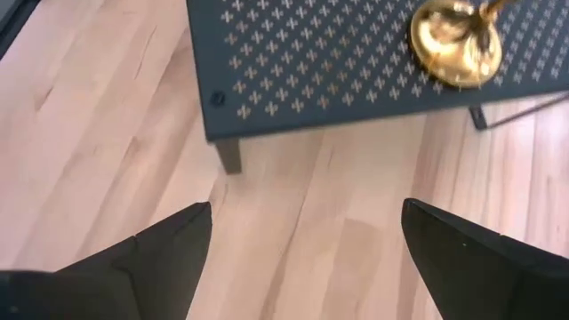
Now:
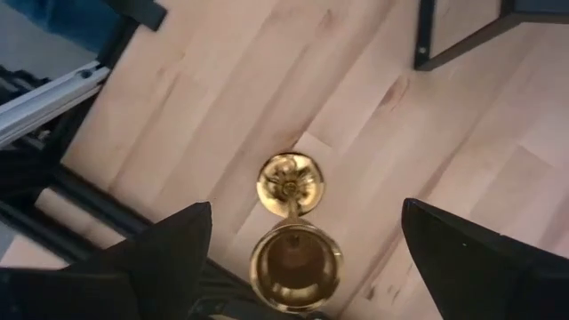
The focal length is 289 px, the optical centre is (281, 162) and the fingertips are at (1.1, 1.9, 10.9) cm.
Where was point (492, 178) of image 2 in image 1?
[332, 257]
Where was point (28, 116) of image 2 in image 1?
out of view
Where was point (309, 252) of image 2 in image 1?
out of view
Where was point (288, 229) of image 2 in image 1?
out of view
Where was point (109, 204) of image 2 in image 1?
out of view
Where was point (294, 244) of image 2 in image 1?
out of view
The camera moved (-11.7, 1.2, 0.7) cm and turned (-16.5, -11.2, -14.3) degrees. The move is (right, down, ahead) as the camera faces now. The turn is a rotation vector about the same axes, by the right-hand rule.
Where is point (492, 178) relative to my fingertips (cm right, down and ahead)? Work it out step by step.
Same point in image 1: (332, 257)
Lens distortion: small
Corrected for the turn = (332, 257) rotated by (16.5, 11.2, 14.3) degrees = (373, 190)
Parallax in x = 373 - 492 = -119 px
Pixels from centre = 373 - 281 = 92 px
Depth = (focal length * move right - pixels from centre * move ahead) / parallax = (289 * (-11.7) - 92 * 0.7) / (-119) = (-3381.3 - 64.4) / (-119) = -3445.7 / (-119) = 29.0 cm
Right of the camera ~ 21.4 cm
Down from the camera ~ 1.6 cm
Offset = (right, down, depth) - fingertips = (21.4, 1.6, 29.0) - (1.1, 1.9, 10.9) = (20.3, -0.3, 18.1) cm
Between the fingers? no
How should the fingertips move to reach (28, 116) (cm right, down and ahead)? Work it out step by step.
Same point in image 1: out of view, so can't triangulate
Estimated depth ~ 23.6 cm
Right of the camera ~ -20.9 cm
Down from the camera ~ -3.9 cm
Offset = (right, down, depth) - fingertips = (-20.9, -3.9, 23.6) - (1.1, 1.9, 10.9) = (-22.0, -5.8, 12.7) cm
Between the fingers? no
